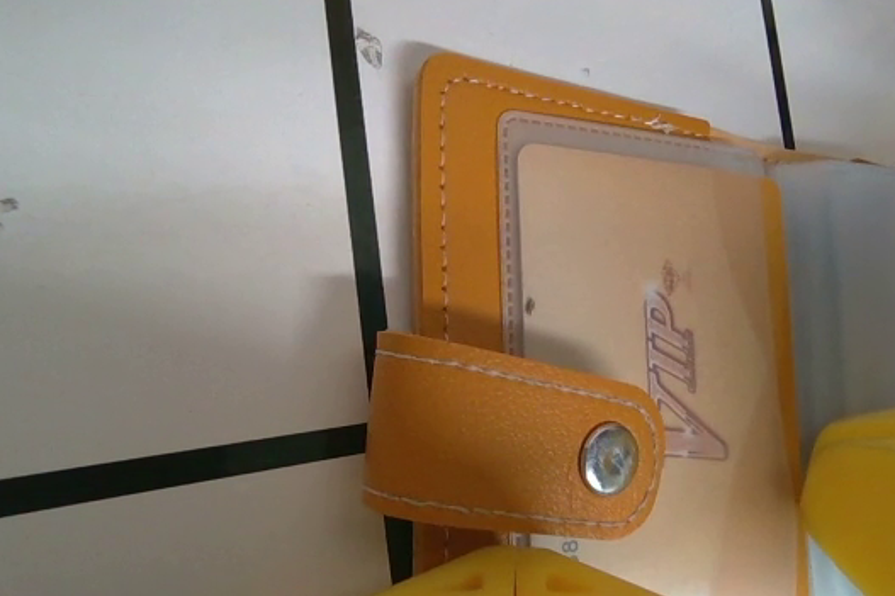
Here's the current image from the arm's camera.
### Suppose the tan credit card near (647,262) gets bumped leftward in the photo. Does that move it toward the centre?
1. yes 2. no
1. yes

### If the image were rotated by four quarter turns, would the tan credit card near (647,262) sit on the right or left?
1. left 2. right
2. right

